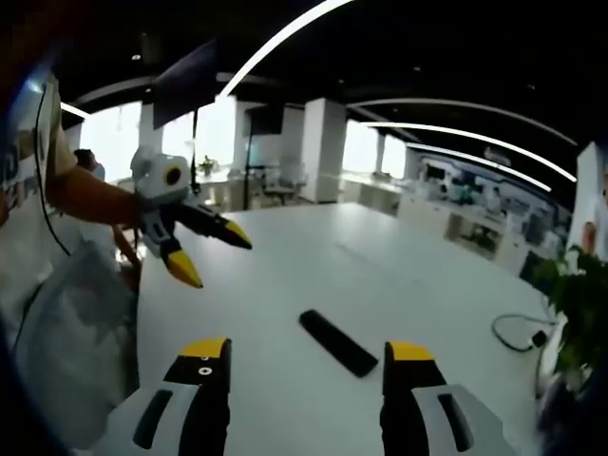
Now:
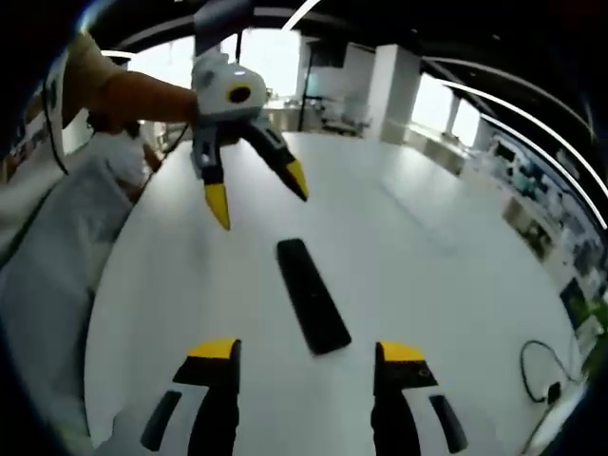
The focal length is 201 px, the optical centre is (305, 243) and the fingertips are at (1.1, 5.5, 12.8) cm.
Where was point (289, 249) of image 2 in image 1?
[308, 317]
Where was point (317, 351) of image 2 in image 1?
[359, 375]
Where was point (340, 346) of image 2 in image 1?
[372, 367]
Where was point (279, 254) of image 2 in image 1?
[302, 322]
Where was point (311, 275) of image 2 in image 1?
[331, 329]
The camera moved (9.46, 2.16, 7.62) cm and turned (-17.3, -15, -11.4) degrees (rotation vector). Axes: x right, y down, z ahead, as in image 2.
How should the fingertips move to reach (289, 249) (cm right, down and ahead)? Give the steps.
Same point in image 1: (308, 317)
Lens distortion: small
With the camera's turn undone = (308, 317) rotated by (17.3, 15, 11.4) degrees = (352, 259)
Parallax in x = 352 - 289 = 63 px
Pixels from centre = 352 - 305 = 47 px
Depth = (focal length × move right - pixels from centre × move ahead) / parallax = (201 × 9.46 - 47 × 7.62) / 63 = (1901.46 - 358.14) / 63 = 1543.32 / 63 = 24.5 cm
Right of the camera = (x - centre x) × depth / focal length = (289 - 305) × 24.5 / 201 = -2.0 cm
Down from the camera = (y - centre y) × depth / focal length = (249 - 243) × 24.5 / 201 = 0.7 cm
From the fingertips = (right, down, depth) - fingertips = (-2.0, 0.7, 24.5) - (1.1, 5.5, 12.8) = (-3.1, -4.8, 11.7) cm
Between the fingers? no
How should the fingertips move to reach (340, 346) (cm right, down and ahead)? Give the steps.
Same point in image 1: (372, 367)
Lens distortion: too large to triangulate
Estimated depth ≈ 16.9 cm
Right of the camera ≈ 3.3 cm
Down from the camera ≈ 9.6 cm
From the fingertips = (right, down, depth) - fingertips = (3.3, 9.6, 16.9) - (1.1, 5.5, 12.8) = (2.2, 4.1, 4.1) cm
Between the fingers? no
